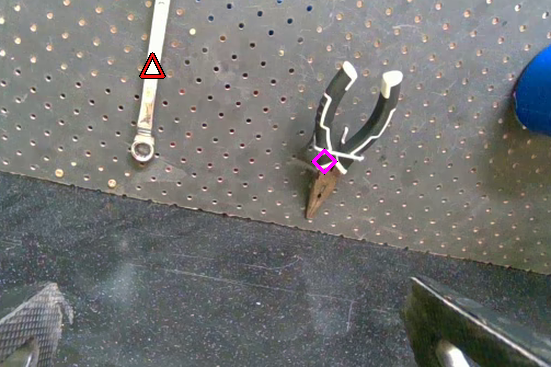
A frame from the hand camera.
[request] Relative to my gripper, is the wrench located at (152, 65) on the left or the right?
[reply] left
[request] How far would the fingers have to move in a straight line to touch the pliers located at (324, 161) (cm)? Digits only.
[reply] 23.8
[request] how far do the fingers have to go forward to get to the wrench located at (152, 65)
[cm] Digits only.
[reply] 23.9
